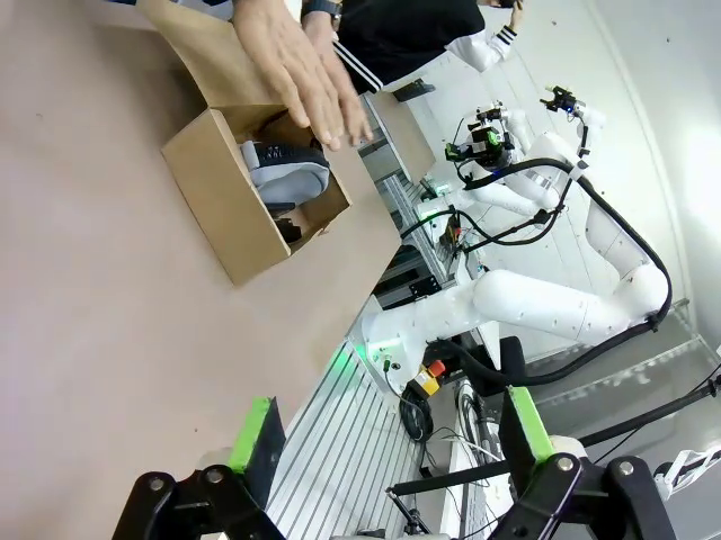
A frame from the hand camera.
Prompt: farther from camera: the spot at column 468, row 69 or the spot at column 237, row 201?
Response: the spot at column 468, row 69

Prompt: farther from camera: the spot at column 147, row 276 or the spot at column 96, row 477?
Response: the spot at column 147, row 276

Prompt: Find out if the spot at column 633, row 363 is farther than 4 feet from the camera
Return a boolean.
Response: true

